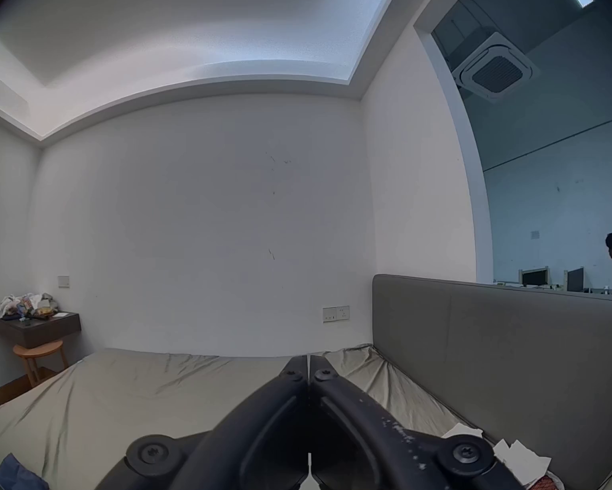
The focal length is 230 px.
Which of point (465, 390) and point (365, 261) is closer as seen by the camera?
point (465, 390)

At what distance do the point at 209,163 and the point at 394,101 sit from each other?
121.5cm

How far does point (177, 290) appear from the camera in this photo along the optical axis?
126.9cm

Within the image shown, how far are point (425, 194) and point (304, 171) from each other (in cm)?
80.0

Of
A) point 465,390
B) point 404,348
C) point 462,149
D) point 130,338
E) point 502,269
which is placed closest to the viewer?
point 465,390

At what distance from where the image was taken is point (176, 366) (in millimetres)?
1070

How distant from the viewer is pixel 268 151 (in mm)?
1424

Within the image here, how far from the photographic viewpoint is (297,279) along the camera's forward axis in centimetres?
138.3

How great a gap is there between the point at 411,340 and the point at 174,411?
1.089 meters

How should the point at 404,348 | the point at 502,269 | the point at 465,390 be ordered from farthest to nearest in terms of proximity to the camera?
the point at 502,269 > the point at 404,348 > the point at 465,390

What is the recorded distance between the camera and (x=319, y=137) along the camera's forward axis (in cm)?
148.5

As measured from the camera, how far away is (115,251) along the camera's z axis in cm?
121.7

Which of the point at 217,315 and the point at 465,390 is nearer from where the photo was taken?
the point at 465,390

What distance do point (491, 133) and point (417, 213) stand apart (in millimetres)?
5225

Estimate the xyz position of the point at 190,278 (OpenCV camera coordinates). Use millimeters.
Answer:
(-724, 202, 1289)

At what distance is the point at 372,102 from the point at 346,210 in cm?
82.8

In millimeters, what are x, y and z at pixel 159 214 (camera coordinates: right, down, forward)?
(-964, -213, 1287)

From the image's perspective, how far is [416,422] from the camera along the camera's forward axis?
0.574 m

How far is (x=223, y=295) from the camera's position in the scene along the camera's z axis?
1311mm

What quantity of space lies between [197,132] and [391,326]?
1756mm

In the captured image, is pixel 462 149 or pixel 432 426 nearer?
pixel 432 426

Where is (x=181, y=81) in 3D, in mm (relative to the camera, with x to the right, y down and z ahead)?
(-925, -1228, 1242)

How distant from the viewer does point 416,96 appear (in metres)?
0.882
